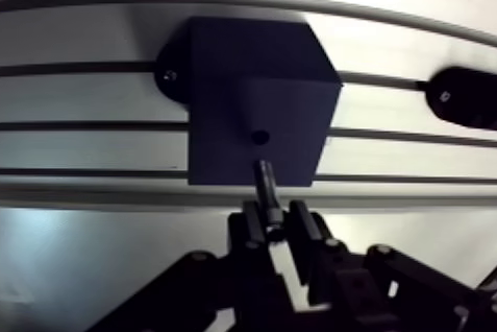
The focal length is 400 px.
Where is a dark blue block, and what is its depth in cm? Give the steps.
Location: (265, 78)
Edges: (189, 101), (336, 102)
Size in pixels = √((336 − 189)² + (102 − 101)²) = 147 px
Physical size ≈ 7.4 cm
Depth = focal length × physical size ÷ size in pixels = 400 × 7.4 ÷ 147 = 20.1 cm
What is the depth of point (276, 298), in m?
0.102
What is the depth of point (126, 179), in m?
0.330
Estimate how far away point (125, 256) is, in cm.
39.2
